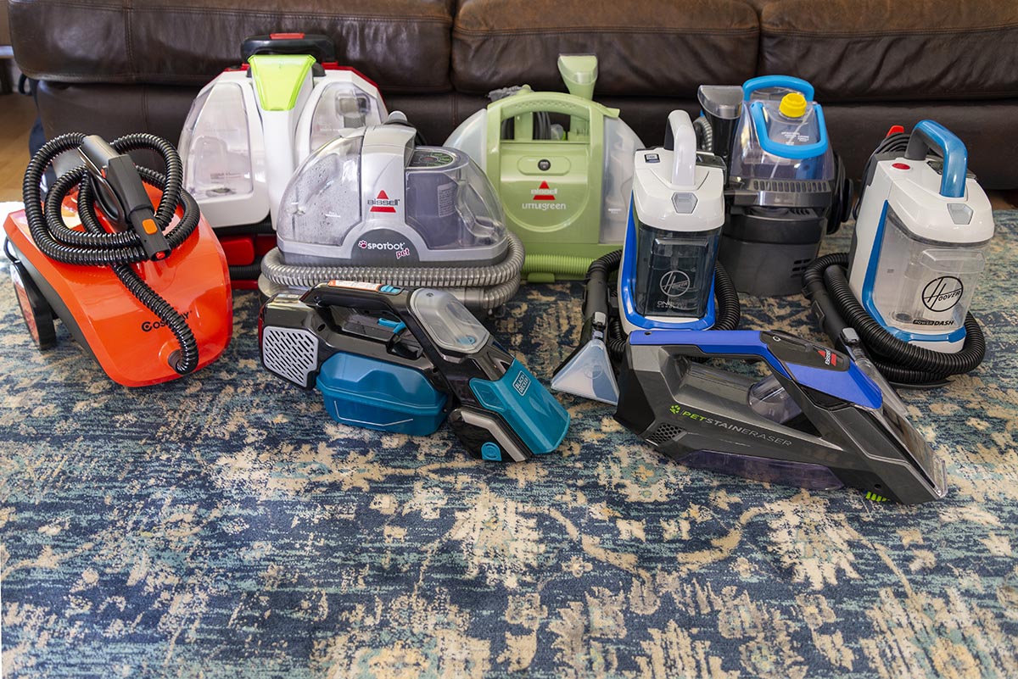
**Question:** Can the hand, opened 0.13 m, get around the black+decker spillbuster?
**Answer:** Nope.

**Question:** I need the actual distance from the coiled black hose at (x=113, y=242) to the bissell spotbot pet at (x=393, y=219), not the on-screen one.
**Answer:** 0.37 m.

